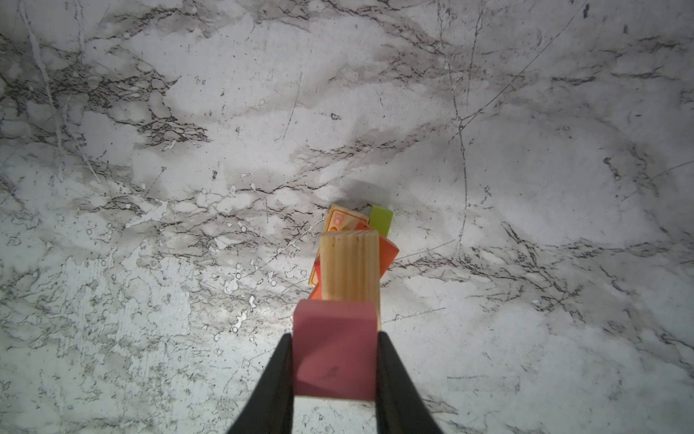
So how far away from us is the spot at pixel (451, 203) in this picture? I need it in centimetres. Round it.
Somewhere near 20 centimetres.
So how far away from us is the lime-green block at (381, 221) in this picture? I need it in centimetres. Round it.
Somewhere near 17 centimetres.
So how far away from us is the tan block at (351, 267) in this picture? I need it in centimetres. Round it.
Somewhere near 12 centimetres.
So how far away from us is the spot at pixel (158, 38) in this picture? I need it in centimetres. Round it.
Somewhere near 21 centimetres.
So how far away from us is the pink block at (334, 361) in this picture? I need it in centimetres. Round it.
Somewhere near 9 centimetres.
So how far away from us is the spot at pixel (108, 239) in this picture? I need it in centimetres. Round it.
Somewhere near 23 centimetres.
